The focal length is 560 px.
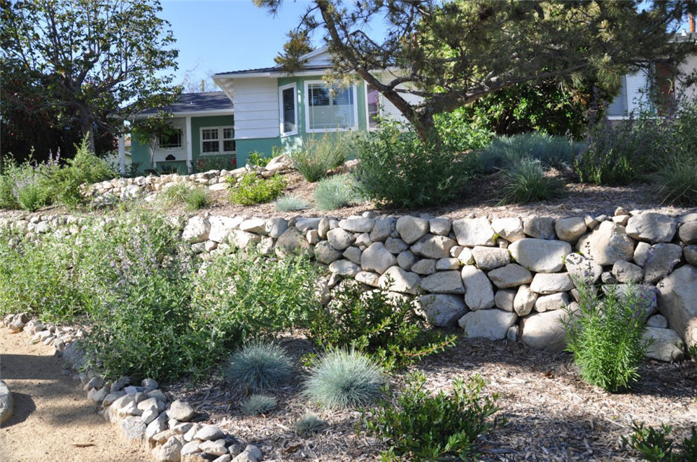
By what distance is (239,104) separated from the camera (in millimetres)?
13961

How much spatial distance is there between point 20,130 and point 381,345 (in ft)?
44.3

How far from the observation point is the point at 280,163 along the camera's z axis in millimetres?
8656

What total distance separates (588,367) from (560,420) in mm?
553

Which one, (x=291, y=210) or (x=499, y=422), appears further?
(x=291, y=210)

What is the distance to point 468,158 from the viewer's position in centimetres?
573

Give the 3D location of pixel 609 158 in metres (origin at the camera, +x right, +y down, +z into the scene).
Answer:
(2.53, -0.70, 5.39)

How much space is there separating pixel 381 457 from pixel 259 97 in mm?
12277

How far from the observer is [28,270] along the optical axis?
580 cm

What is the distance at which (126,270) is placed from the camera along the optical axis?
13.4 feet

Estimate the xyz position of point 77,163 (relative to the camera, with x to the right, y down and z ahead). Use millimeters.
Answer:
(-4524, -1133, 9281)

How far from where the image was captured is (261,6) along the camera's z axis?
562 cm

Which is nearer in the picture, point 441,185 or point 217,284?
point 217,284

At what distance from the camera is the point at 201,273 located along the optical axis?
183 inches

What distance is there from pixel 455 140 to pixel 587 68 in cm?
164

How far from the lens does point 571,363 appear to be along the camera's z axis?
398cm

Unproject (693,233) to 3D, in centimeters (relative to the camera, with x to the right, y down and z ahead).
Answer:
(249, 2, 402)

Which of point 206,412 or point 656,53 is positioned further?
point 656,53

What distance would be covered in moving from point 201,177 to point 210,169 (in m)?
6.20

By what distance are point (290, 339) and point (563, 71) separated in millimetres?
4340

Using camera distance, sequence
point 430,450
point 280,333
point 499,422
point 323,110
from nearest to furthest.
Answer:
1. point 430,450
2. point 499,422
3. point 280,333
4. point 323,110

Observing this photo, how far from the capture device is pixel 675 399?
3.42 m

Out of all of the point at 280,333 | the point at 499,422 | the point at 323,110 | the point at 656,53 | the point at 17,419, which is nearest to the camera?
the point at 499,422
